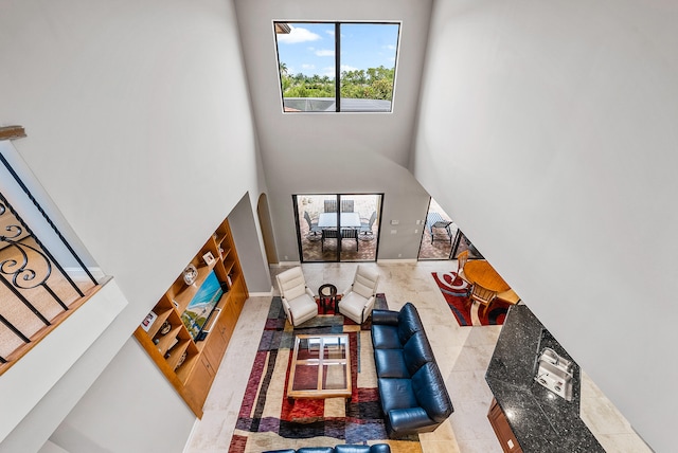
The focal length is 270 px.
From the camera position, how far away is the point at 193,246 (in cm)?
317

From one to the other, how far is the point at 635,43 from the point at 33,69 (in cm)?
366

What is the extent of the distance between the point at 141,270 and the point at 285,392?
3.28 meters

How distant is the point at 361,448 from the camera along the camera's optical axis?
3422 mm

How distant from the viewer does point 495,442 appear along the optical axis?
388 cm

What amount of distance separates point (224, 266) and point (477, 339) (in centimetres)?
523

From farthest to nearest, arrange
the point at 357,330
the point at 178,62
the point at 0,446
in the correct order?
the point at 357,330, the point at 178,62, the point at 0,446

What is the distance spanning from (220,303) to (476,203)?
4662 mm

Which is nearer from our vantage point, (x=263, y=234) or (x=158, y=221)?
(x=158, y=221)

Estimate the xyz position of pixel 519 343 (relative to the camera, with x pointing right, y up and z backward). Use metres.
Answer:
(2.77, -1.80, -4.09)

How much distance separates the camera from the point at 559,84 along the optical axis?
2203mm

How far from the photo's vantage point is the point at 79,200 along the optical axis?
6.09 feet

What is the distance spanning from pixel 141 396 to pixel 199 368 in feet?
4.15

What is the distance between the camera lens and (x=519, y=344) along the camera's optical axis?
408 cm

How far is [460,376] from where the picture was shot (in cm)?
472

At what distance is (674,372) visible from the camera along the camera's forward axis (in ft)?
5.02

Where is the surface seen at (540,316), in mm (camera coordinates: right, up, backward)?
(1902, -854, -2514)

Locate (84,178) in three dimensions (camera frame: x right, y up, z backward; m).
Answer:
(-1.80, 0.34, -1.88)

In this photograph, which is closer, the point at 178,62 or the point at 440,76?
the point at 178,62

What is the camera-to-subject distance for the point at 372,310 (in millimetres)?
5199

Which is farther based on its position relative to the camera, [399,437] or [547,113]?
[399,437]

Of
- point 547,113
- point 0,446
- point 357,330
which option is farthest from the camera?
point 357,330

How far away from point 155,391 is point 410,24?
664 cm
